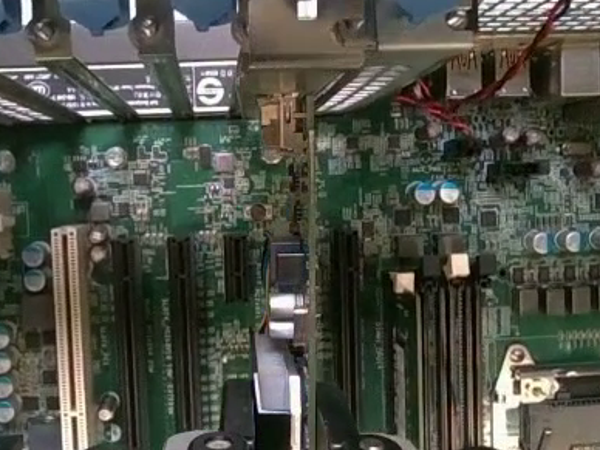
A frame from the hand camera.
**Find the distance between the gpu at <283, 344> and the camera.**
5.7 in.

**Distance of the spot at <177, 296> relative to the gpu at <283, 344>?**
3.5 in.

**I'm trying to tell which is farther from the camera, the spot at <444, 3> or the motherboard at <470, 252>.**
The motherboard at <470, 252>.

**Which of these is closer to the viewer: the spot at <177, 296> or the spot at <240, 50>?**
The spot at <240, 50>.

**Which one's further back, the spot at <371, 118> or the spot at <251, 45>?**
The spot at <371, 118>.

**Which is farther away in this picture, the spot at <316, 75> or the spot at <68, 143>?**
The spot at <68, 143>.

